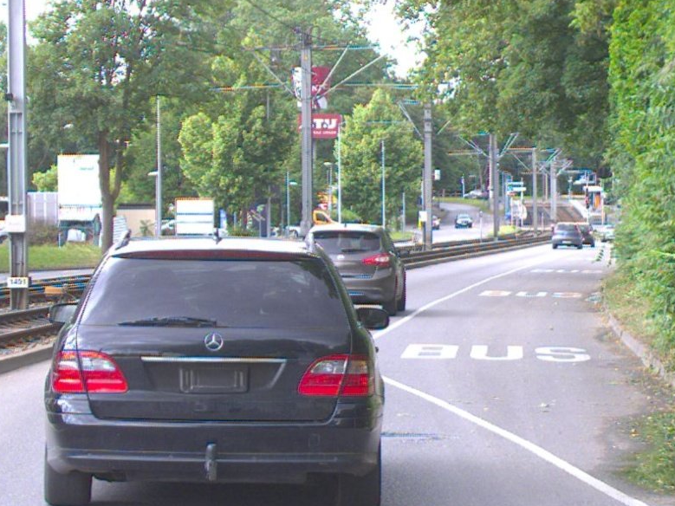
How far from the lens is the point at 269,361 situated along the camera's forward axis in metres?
14.4

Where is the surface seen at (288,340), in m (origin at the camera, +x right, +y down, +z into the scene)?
(-0.23, 0.42, 14.42)

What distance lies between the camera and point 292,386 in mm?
14119

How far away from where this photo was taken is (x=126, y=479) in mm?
14567

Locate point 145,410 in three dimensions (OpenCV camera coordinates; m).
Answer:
(-0.93, 0.76, 14.38)

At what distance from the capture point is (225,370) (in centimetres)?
1436

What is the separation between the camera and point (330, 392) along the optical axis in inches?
569

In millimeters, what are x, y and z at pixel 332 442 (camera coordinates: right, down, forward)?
(-27, 917, 14457)

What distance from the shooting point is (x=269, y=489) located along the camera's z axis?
14.6 meters

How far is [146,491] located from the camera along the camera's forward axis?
14666 millimetres

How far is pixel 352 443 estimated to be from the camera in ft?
47.4

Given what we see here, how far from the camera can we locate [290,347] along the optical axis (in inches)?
567
